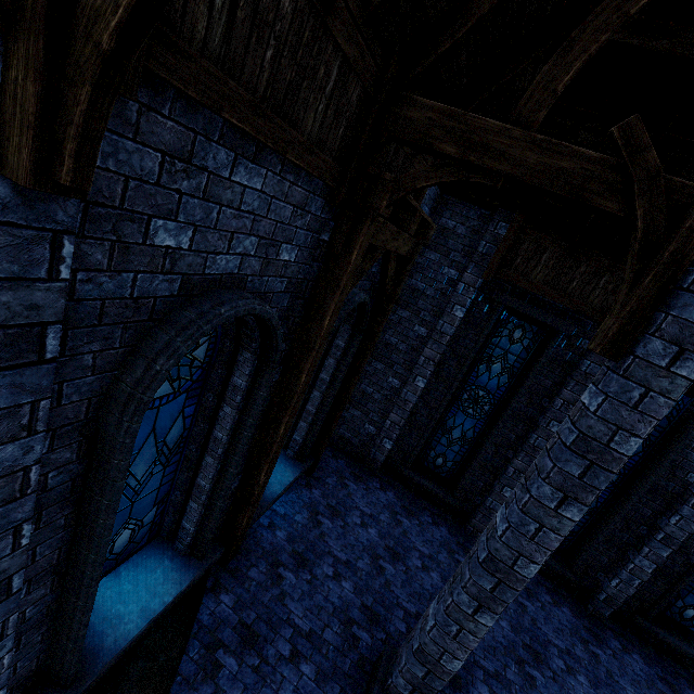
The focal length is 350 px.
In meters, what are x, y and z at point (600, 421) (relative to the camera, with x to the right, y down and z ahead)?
(2.30, 0.67, 3.15)

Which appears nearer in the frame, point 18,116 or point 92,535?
point 18,116

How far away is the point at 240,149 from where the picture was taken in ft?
7.89

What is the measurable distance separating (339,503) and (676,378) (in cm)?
672

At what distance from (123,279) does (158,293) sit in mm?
294

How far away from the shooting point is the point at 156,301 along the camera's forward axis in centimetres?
242

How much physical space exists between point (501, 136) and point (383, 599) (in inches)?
285

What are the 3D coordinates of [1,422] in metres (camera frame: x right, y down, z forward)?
(-1.82, 0.40, 1.83)

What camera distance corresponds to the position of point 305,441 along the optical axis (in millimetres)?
7559

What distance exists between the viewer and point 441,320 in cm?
816

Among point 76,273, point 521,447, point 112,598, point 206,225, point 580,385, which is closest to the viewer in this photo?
point 76,273

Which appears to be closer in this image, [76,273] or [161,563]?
[76,273]

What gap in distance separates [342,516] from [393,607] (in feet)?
6.38

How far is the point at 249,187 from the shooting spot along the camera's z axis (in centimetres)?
266

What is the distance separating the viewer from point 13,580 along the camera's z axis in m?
2.42

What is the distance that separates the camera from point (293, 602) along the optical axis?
560 cm

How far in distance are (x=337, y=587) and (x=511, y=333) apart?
6.38 m

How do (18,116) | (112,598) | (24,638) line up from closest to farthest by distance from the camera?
(18,116) < (24,638) < (112,598)

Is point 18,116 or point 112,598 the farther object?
point 112,598

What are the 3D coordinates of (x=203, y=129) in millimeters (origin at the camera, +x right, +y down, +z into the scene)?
(-869, -1314, 2098)

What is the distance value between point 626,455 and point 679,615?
27.6ft

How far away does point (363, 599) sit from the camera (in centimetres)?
612

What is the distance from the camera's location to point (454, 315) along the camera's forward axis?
26.3ft
